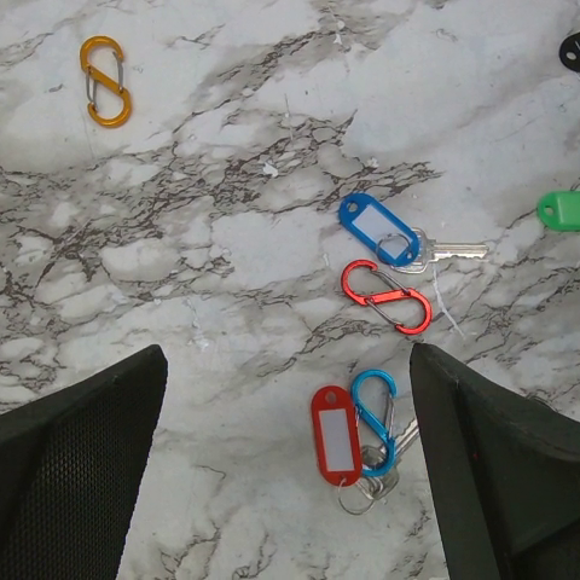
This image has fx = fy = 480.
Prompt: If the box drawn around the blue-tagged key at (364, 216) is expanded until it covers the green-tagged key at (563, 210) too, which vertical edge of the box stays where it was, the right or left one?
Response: Left.

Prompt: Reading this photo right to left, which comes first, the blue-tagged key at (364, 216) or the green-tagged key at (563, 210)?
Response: The green-tagged key.

